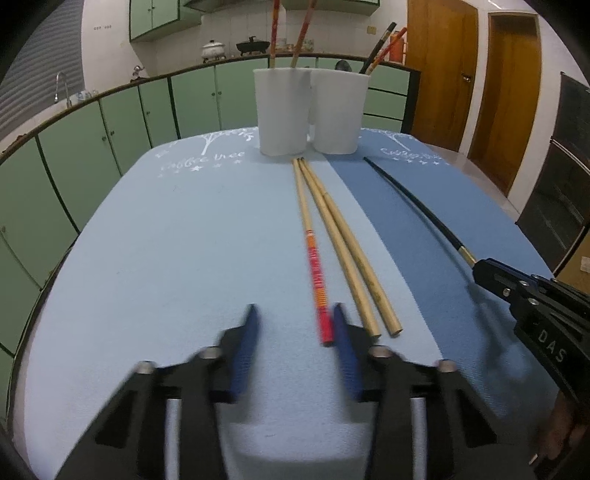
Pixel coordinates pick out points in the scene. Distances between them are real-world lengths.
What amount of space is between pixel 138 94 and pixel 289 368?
1.960 m

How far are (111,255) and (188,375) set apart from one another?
0.167 m

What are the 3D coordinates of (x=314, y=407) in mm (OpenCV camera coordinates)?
(10, 75, 90)

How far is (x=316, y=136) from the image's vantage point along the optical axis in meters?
0.286

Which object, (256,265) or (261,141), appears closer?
(256,265)

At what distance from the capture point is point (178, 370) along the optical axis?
0.222ft

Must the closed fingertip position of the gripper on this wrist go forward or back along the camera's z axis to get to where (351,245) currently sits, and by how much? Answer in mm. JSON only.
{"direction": "forward", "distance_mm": 32}

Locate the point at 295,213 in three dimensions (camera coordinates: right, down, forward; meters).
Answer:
(0.000, -0.033, 0.195)

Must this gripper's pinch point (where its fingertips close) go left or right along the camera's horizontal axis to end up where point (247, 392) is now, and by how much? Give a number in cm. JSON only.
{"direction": "left", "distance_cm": 2.4}

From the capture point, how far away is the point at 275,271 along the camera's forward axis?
15.0 cm

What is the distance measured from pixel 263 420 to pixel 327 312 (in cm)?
7.0

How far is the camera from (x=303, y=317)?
12.6 cm

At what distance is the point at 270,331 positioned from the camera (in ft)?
0.394

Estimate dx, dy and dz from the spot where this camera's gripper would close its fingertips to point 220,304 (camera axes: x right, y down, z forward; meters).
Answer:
(-0.046, -0.002, 0.001)

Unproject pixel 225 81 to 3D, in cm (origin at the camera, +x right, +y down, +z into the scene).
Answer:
(-56.9, -139.2, 140.9)

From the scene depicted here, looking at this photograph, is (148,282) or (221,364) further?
(148,282)

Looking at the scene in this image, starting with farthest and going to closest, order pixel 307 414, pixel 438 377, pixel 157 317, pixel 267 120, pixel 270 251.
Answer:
pixel 267 120
pixel 270 251
pixel 157 317
pixel 307 414
pixel 438 377

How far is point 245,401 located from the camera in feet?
0.301

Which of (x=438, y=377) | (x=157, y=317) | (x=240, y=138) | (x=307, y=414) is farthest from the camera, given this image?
(x=240, y=138)

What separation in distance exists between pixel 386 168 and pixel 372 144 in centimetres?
9.6

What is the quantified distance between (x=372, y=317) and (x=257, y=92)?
27.4 centimetres

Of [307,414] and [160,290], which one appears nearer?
[307,414]

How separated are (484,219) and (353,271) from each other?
0.211 m

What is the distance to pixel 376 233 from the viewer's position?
0.179 meters

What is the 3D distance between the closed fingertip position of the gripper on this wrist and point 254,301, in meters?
0.025

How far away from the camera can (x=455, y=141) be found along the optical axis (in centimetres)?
193.4

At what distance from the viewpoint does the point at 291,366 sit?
0.106 metres
